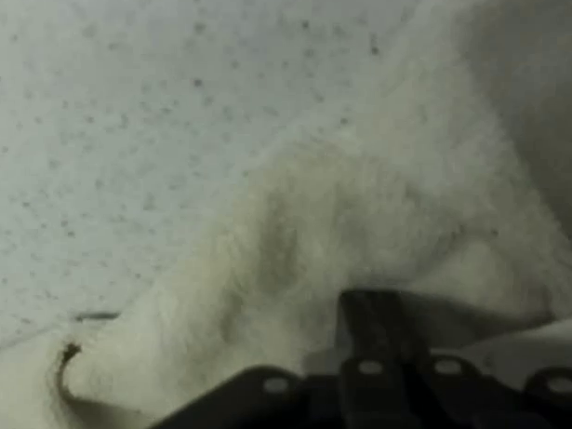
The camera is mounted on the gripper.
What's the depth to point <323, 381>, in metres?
0.132 m.

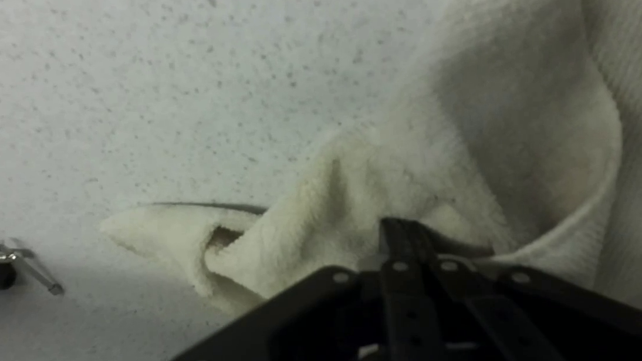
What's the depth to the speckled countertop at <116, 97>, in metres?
0.172 m.

